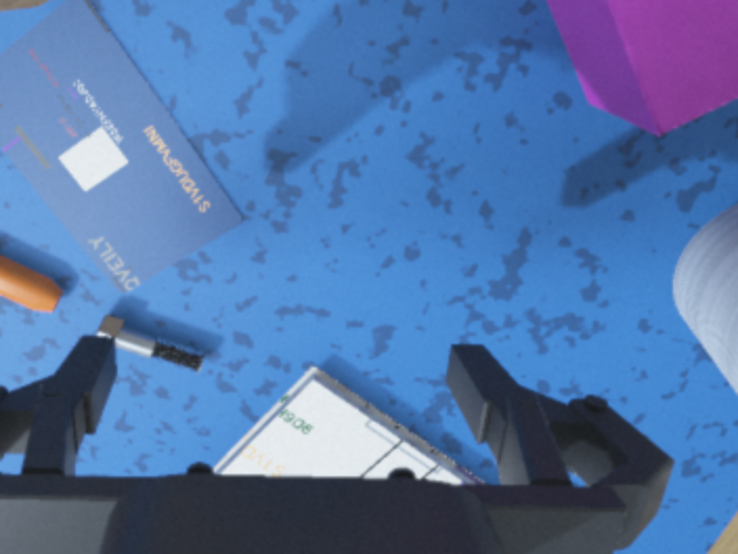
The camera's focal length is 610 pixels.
> Please verify whether the lens is less than 8 centimeters from point x=290, y=154. Reply YES or NO.
NO.
> Please verify whether the lens is less than 50 centimeters from the bolt near x=147, y=345. Reply YES or NO.
YES.
> Please verify whether the lens is less than 33 centimeters from the card near x=99, y=145. Reply YES or NO.
YES.
> Please verify whether the lens is less than 46 centimeters from point x=200, y=143. Reply YES or NO.
YES.
